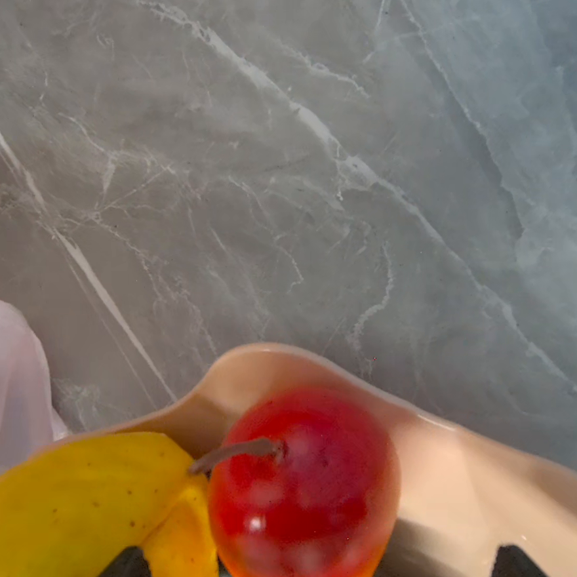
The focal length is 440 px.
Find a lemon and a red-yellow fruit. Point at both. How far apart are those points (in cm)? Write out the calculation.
Lemon: pixel (39, 535), depth: about 9.8 cm
Red-yellow fruit: pixel (305, 502), depth: about 9.6 cm
Difference in the image plane: about 6.0 cm
Depth difference = 9.8 - 9.6 = 0.2 cm
Distance = sqrt(difference in the image plane^2 + depth difference^2) = sqrt(6.0^2 + 0.2^2) = 6.0 cm
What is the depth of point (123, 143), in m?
0.22
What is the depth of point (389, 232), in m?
0.18
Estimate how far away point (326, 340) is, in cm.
19.2
